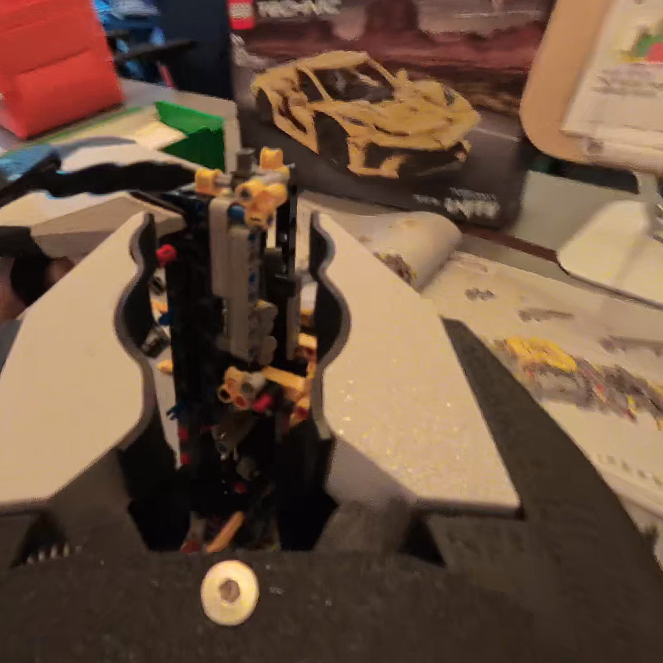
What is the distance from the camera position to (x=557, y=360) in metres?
0.428

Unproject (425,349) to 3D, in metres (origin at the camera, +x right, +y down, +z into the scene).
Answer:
(0.015, 0.002, 0.092)

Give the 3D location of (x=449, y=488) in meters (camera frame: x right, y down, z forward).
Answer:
(0.014, 0.020, 0.071)

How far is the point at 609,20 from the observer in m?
0.395

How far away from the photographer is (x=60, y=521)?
0.061 m

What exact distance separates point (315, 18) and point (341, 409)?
0.573 meters

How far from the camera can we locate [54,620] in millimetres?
47

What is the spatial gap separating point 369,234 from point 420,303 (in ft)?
1.460

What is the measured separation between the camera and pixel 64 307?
0.087 metres

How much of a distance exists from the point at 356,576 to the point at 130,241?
0.283ft

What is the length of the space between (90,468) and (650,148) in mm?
452

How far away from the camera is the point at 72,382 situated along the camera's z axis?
73 mm

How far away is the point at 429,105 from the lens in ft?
1.681

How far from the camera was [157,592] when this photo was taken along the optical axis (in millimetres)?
51

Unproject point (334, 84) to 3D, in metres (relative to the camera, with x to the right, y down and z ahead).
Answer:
(0.001, -0.302, 0.548)

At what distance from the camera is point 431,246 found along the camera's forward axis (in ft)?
1.627
